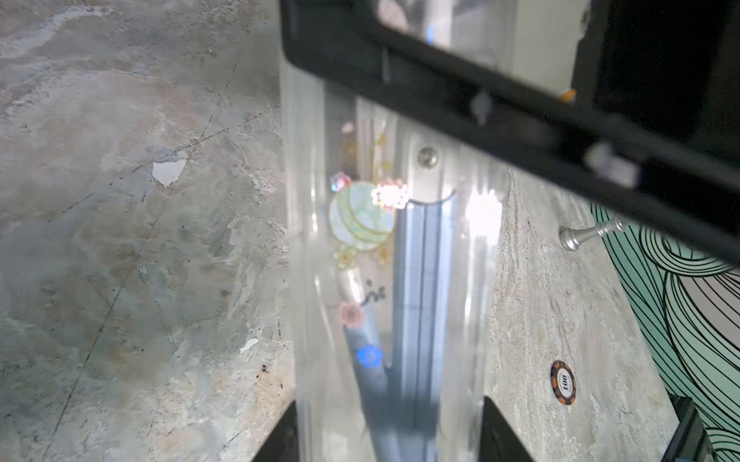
Could you figure out which of point (x=544, y=446) and point (x=646, y=374) is farther away?
Point (x=646, y=374).
Looking at this photo, what's the depth of point (x=32, y=75)?
7.6 inches.
Looking at this photo, what's the depth of point (x=604, y=237)?
22.3 inches.
